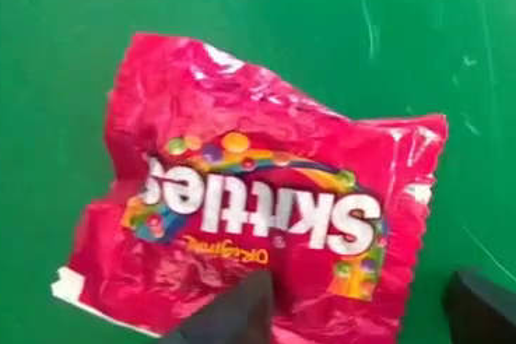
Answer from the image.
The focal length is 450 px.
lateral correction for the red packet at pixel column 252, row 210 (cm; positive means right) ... -3
